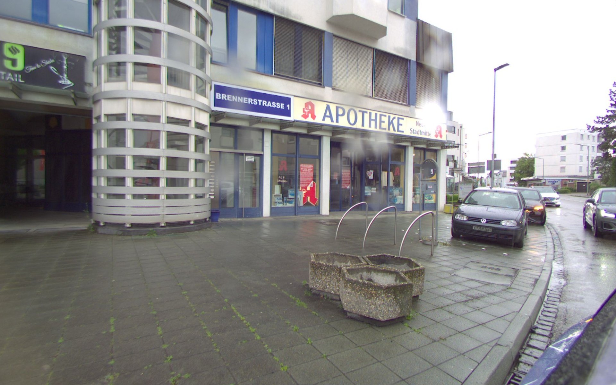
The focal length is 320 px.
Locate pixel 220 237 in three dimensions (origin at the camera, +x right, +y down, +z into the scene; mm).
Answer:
(-1903, 1074, 7315)

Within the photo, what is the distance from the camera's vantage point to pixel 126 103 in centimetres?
726

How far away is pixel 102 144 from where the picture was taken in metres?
7.41

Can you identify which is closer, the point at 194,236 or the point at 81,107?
the point at 194,236

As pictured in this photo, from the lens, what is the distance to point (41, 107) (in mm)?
9473

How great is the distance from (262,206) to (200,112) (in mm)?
4164

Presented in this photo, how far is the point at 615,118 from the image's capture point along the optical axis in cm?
4442

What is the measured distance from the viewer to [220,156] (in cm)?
1048

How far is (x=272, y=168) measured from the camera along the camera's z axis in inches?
454

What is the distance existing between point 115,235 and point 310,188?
23.4 ft

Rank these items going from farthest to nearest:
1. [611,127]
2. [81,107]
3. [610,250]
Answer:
1. [611,127]
2. [81,107]
3. [610,250]

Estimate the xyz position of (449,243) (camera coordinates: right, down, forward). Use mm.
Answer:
(3577, 1298, 7847)

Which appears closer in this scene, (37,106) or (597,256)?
(597,256)

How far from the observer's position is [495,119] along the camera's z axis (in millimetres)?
18732

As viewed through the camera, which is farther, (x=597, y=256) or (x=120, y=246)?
(x=597, y=256)

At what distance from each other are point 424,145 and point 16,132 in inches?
746

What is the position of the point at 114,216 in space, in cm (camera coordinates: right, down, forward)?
(-434, 61, 729)

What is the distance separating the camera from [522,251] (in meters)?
7.43

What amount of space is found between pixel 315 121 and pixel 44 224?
348 inches

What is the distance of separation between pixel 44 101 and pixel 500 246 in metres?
11.9

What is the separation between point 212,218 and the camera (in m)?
9.96

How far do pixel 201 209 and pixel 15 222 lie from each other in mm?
5580

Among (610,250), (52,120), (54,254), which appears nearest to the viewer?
(54,254)
